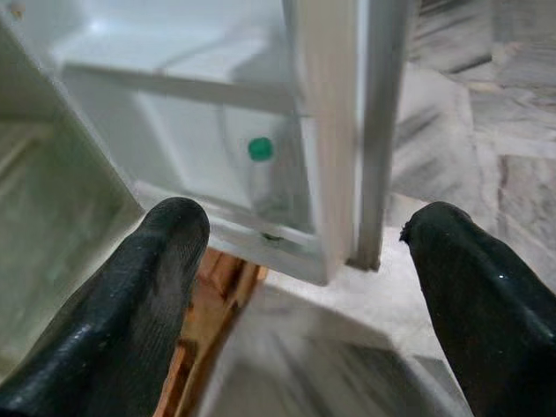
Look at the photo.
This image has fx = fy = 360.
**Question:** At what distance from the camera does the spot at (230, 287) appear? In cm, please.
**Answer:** about 83.6 cm

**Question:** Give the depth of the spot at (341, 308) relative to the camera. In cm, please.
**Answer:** about 81.3 cm

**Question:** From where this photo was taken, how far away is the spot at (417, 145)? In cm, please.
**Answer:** about 108.8 cm

